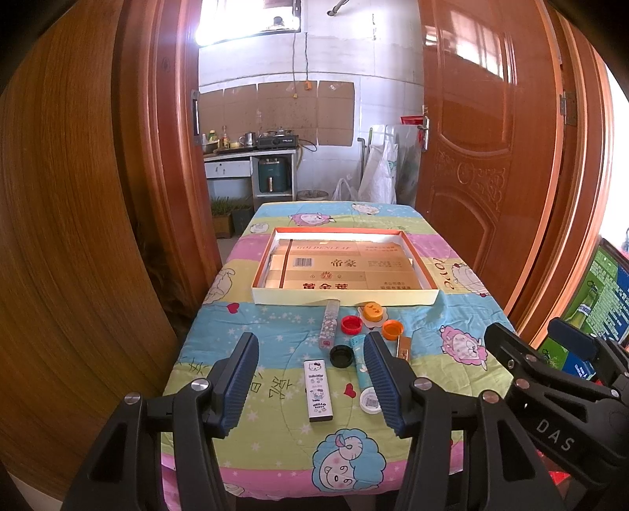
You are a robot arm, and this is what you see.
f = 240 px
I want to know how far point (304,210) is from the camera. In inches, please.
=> 29.3 inches
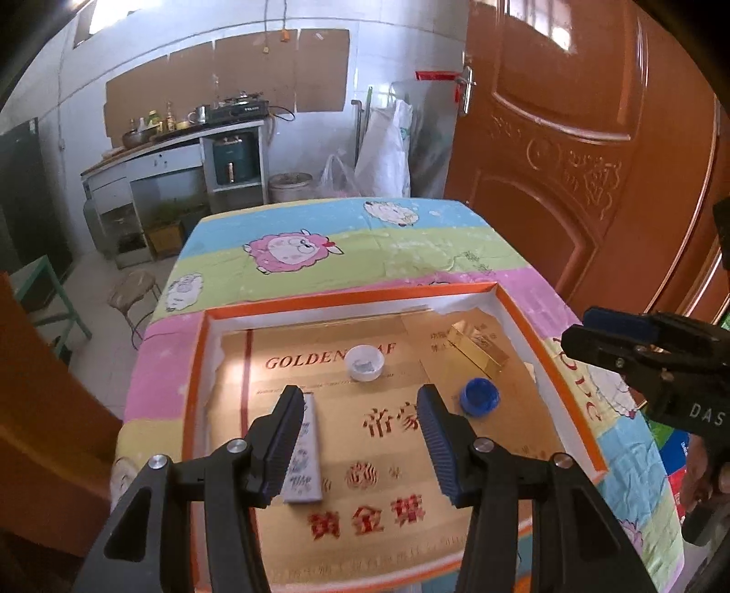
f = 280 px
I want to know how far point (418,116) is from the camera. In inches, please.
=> 51.5 inches
